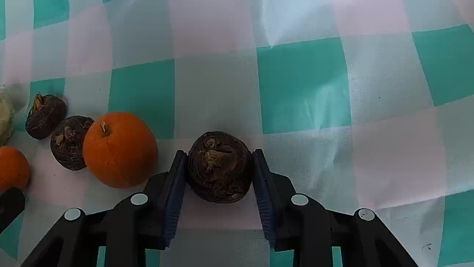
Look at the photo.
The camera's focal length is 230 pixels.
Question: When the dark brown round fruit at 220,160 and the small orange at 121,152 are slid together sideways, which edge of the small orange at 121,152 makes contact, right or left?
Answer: right

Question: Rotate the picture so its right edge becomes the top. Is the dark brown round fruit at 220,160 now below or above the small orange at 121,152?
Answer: above

